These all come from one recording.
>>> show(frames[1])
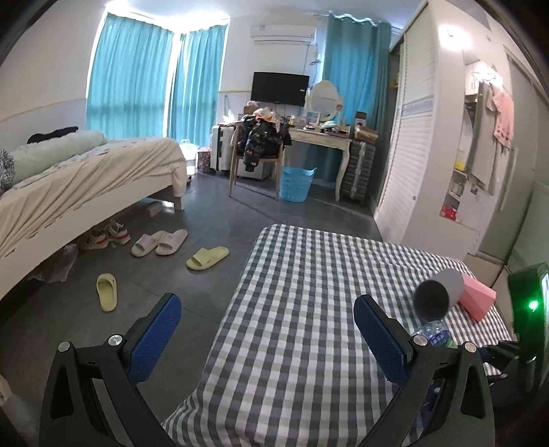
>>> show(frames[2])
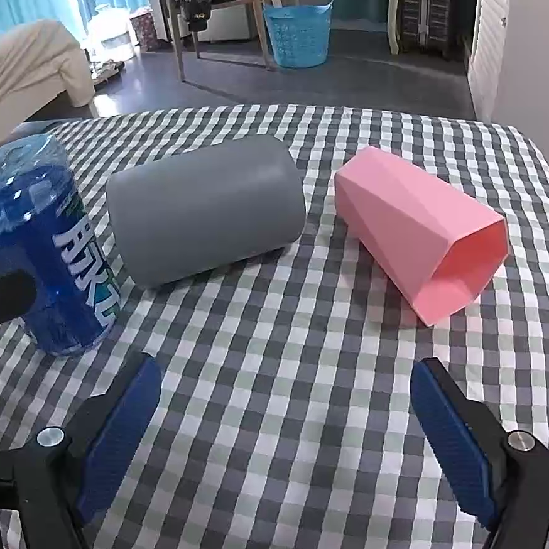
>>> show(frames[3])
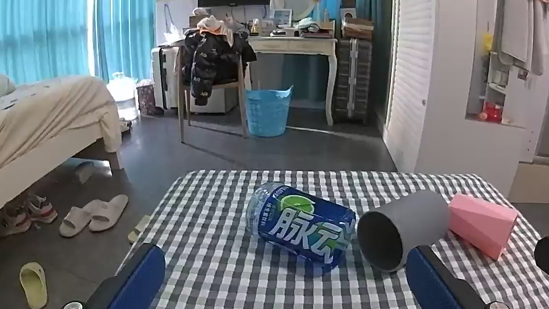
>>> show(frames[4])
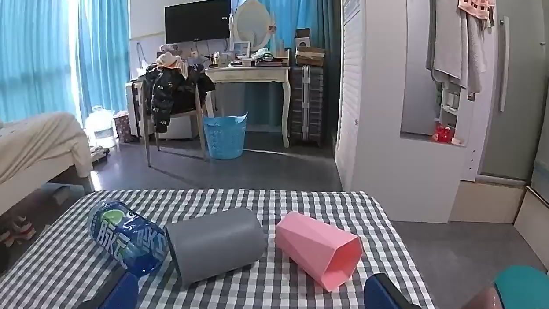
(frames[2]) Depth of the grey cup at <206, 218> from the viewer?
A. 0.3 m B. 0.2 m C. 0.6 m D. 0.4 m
B.
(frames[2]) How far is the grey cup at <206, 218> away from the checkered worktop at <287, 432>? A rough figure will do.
0.1 m
